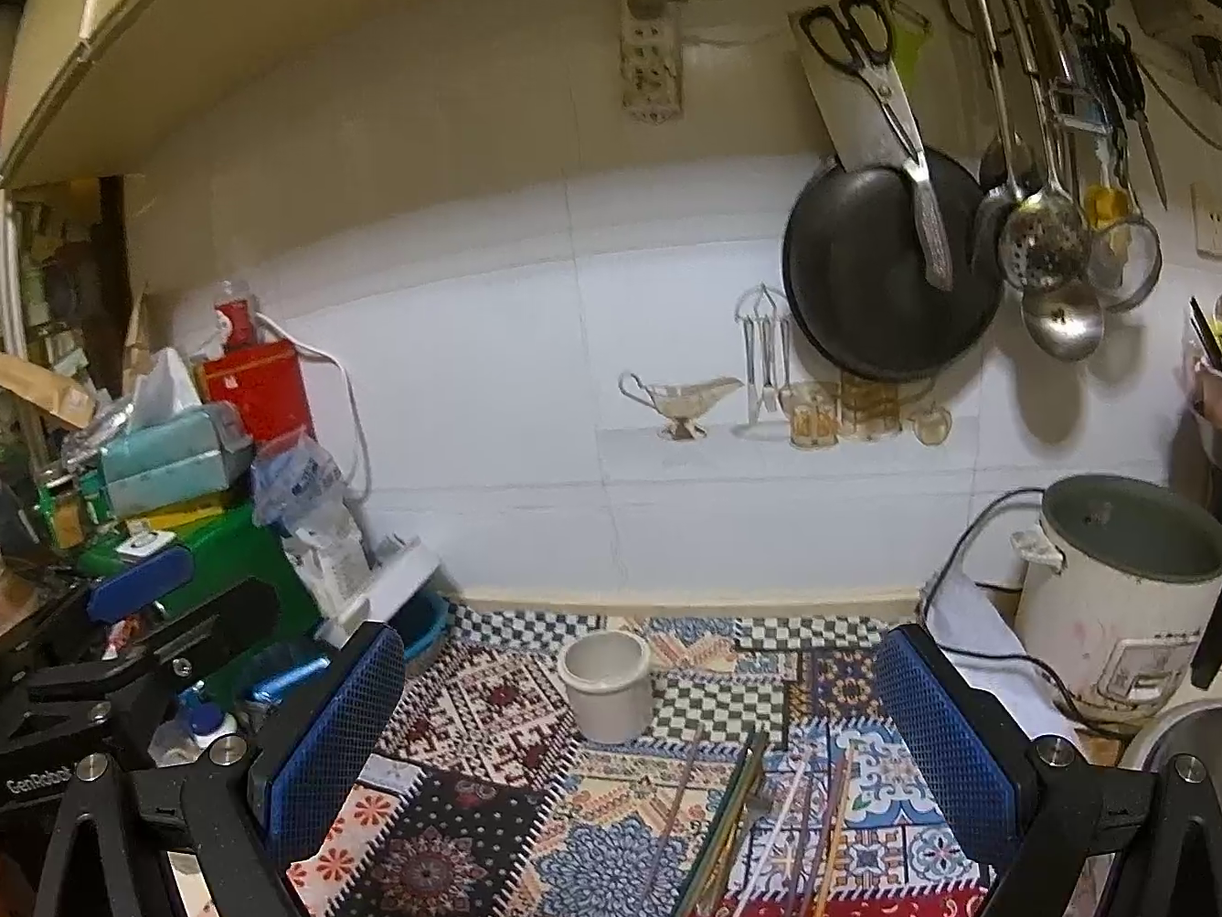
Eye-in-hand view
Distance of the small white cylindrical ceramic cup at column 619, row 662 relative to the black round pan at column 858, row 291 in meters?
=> Approximately 0.423 m
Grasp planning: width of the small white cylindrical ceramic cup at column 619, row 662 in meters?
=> Approximately 0.081 m
